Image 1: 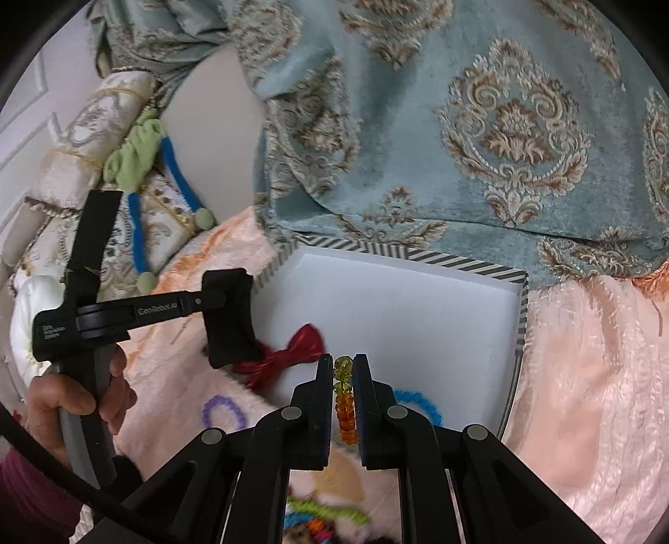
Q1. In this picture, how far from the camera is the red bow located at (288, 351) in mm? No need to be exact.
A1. 276

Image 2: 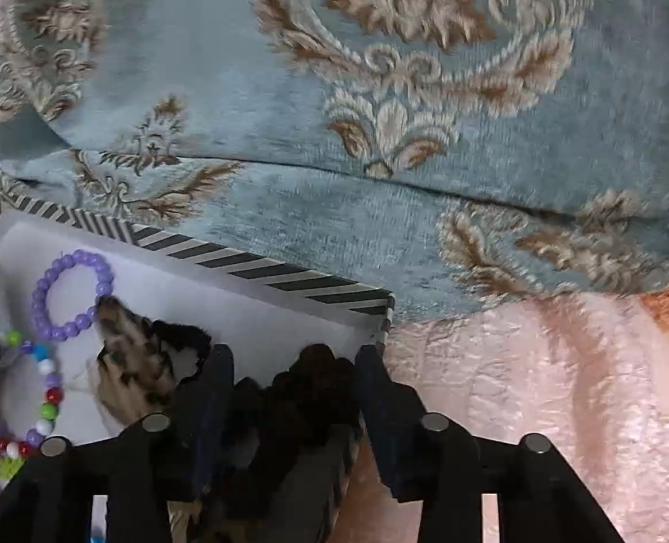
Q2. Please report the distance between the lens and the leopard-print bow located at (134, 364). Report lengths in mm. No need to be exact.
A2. 118

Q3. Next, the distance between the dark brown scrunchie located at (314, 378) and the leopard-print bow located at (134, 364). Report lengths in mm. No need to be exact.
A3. 73

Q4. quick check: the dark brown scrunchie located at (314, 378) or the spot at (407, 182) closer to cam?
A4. dark brown scrunchie located at (314, 378)

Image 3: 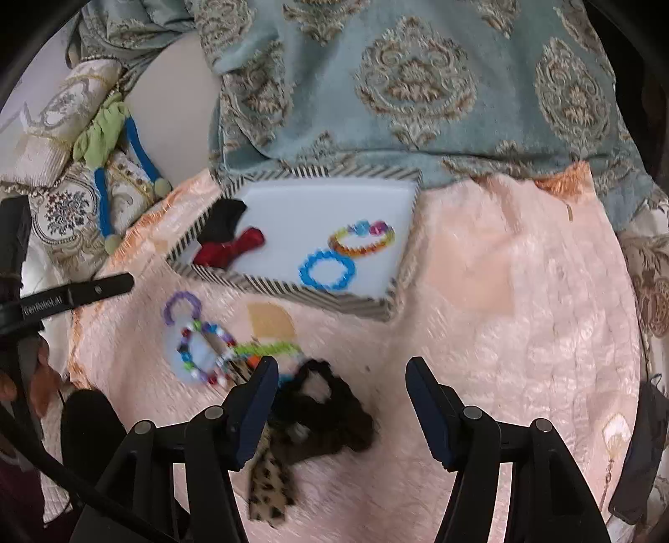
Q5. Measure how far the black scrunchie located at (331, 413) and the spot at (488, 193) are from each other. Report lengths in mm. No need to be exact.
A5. 351

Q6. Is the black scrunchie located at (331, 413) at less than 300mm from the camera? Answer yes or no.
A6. yes

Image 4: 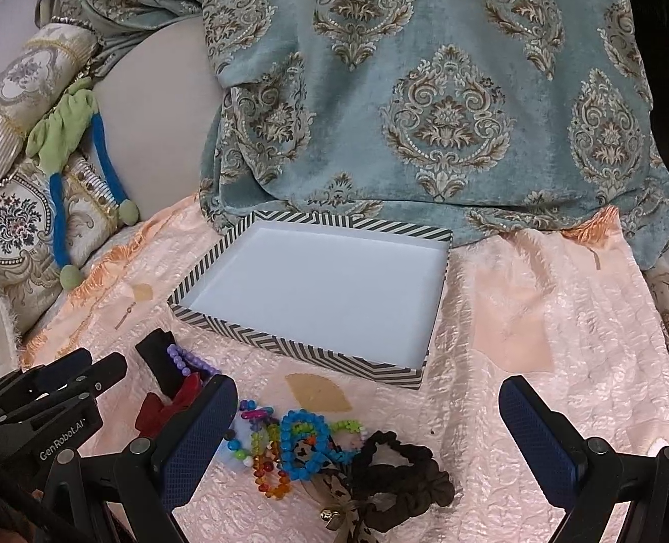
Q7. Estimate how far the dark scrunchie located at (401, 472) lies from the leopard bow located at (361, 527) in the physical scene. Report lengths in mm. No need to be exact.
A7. 53

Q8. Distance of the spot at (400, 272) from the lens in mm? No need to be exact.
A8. 401

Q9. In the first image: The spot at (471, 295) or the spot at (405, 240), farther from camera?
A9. spot at (405, 240)

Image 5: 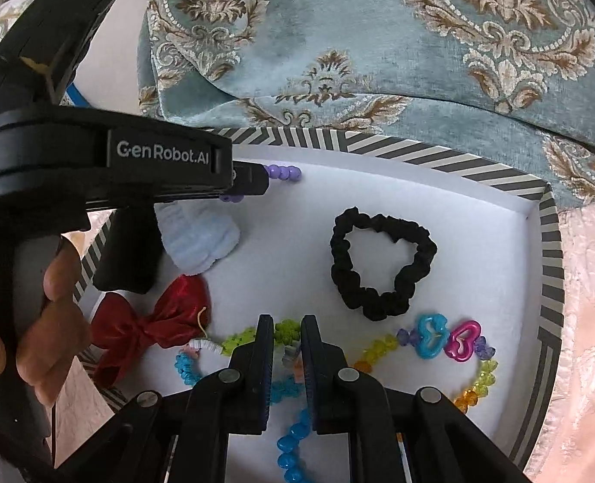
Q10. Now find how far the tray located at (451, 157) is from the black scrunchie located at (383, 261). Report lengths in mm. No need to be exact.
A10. 81

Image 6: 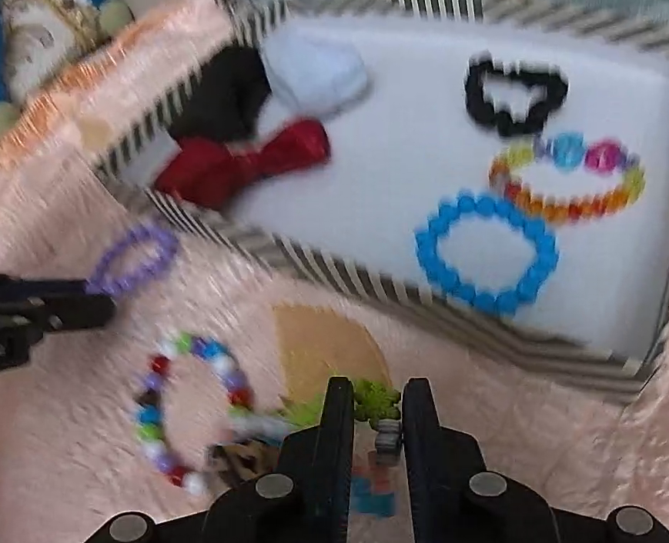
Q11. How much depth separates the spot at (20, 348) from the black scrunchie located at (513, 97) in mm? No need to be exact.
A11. 97

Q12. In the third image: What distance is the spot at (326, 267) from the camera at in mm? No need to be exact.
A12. 287

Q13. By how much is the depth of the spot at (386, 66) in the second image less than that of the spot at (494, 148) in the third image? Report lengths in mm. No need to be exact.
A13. 126

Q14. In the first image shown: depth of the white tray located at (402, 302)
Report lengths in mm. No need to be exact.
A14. 295

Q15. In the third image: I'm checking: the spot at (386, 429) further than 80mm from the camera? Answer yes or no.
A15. yes

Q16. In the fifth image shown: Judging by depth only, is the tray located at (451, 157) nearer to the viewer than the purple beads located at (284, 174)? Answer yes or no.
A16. yes

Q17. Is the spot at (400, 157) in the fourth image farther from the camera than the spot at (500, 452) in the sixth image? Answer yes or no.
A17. yes

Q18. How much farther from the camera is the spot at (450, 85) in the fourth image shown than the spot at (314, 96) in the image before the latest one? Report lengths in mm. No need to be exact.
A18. 188

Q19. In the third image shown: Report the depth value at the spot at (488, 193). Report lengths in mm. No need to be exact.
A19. 306

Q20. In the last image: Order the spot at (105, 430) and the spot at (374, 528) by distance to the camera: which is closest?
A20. spot at (374, 528)

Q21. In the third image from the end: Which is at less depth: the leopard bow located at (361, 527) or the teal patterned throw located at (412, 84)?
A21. leopard bow

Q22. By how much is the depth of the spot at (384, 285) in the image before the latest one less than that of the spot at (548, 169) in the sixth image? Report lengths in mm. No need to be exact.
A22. 72

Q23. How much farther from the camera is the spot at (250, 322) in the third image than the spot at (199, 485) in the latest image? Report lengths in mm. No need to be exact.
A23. 95

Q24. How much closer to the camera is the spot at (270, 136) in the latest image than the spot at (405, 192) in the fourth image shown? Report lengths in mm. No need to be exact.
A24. 208

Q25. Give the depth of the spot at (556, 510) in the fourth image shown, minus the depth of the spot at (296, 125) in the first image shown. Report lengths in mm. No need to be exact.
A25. -211

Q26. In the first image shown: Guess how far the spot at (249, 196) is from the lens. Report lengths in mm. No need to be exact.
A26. 618

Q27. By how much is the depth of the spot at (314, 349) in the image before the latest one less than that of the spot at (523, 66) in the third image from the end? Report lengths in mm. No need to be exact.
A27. 239

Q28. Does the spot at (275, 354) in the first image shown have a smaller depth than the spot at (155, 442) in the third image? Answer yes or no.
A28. no

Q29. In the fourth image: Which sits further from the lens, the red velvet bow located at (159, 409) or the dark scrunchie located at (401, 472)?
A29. red velvet bow

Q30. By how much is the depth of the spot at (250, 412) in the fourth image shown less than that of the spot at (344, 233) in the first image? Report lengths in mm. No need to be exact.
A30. 176

